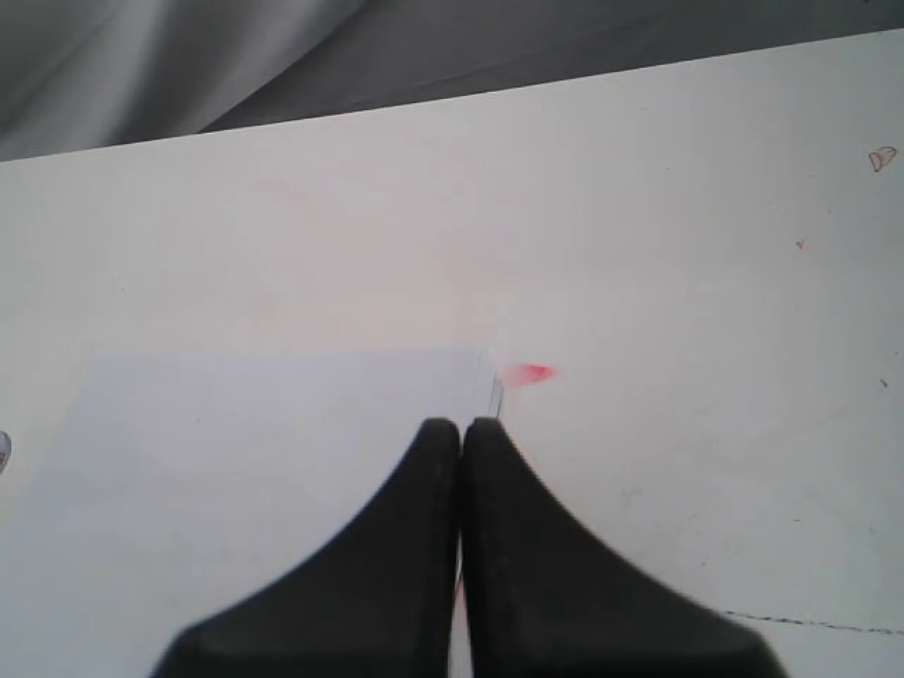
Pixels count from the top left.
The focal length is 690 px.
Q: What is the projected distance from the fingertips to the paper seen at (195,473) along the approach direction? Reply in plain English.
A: The gripper's remaining advance to be level with the paper seen at (195,473) is 28.3 centimeters.
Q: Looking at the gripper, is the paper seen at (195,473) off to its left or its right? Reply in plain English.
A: Relative to the gripper, the paper seen at (195,473) is on the left.
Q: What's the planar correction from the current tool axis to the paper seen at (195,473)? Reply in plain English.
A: The alignment correction needed for the paper seen at (195,473) in the end effector's frame is 16.1 centimeters to the left and 17.9 centimeters down.
